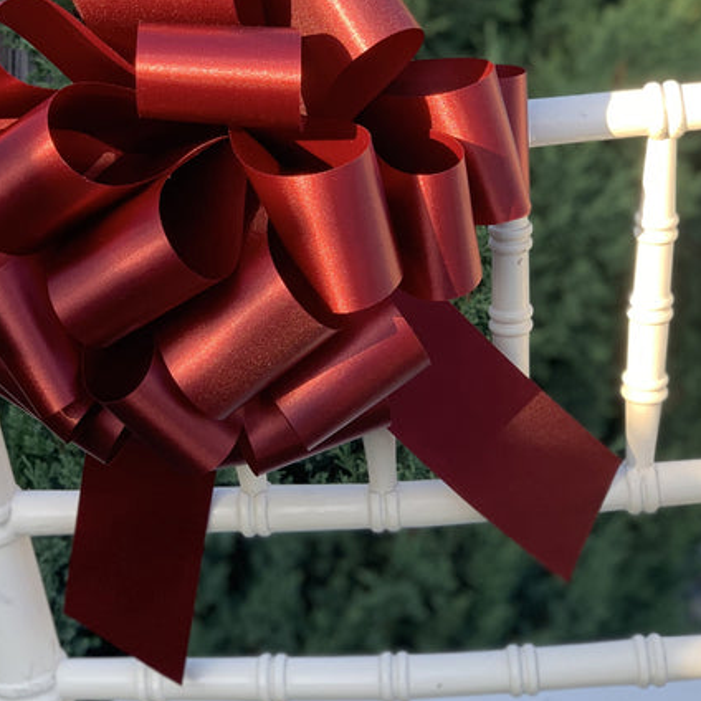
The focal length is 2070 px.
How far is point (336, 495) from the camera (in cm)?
88.5
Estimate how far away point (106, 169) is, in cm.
77.7
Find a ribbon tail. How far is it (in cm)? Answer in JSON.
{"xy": [500, 438], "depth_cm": 83.3}
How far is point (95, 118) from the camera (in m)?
0.776
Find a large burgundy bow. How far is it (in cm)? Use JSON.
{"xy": [233, 219], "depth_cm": 77.1}
